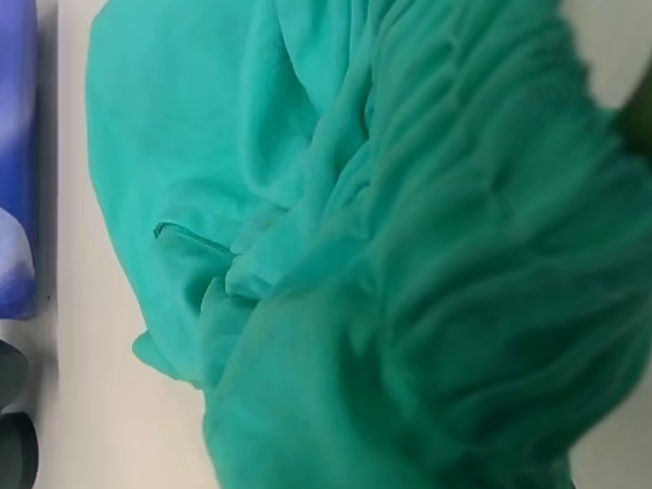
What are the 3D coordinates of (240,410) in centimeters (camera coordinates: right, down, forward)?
(-1.2, 2.3, 7.7)

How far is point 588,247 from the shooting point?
0.082 metres

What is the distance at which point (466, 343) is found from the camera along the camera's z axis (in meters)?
0.075

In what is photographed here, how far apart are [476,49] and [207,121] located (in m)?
0.112

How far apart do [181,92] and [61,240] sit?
0.832ft

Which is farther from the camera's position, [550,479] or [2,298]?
[2,298]

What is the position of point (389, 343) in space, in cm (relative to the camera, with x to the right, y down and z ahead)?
(0.8, 1.3, 7.5)

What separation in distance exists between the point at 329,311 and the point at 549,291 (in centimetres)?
3.2

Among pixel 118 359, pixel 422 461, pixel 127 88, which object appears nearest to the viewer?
pixel 422 461

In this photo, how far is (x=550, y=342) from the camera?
0.263 feet

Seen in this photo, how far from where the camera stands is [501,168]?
0.282ft

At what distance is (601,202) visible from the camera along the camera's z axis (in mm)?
84

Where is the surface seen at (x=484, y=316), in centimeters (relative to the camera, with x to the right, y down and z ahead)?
(2.2, 1.0, 7.7)

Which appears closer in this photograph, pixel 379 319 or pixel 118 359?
pixel 379 319

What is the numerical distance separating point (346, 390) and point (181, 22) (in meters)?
0.167

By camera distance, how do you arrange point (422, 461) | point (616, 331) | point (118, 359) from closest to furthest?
point (422, 461) < point (616, 331) < point (118, 359)

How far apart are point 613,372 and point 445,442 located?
0.040 metres

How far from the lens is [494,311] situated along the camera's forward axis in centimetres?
7.7

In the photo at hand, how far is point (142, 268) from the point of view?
0.200 meters

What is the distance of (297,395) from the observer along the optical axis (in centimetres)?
7.2

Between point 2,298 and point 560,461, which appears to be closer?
point 560,461

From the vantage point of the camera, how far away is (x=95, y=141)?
225 mm

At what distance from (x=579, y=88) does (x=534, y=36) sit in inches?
0.48
